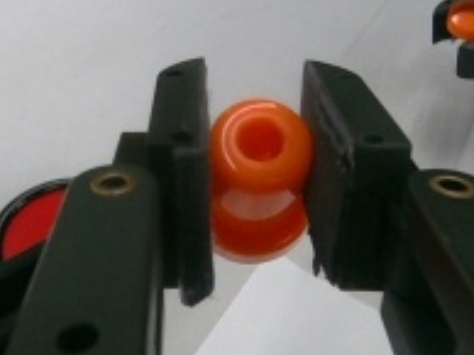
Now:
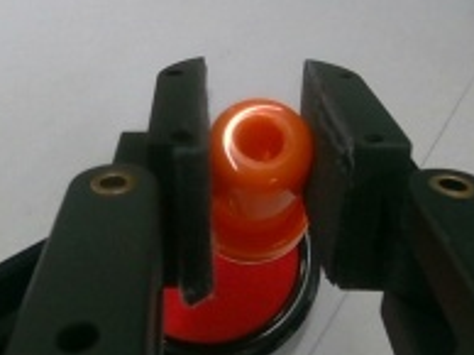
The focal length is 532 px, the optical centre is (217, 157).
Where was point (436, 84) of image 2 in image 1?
hidden
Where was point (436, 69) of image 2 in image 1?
hidden
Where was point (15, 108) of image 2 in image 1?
out of view
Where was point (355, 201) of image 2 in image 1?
on the gripper
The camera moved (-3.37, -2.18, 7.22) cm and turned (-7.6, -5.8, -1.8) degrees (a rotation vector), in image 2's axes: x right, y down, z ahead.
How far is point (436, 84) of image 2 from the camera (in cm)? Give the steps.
Same point in image 1: hidden, so can't triangulate
Estimated depth ≈ 21.8 cm
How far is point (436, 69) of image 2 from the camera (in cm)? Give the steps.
Same point in image 1: hidden, so can't triangulate
Estimated depth ≈ 22.3 cm
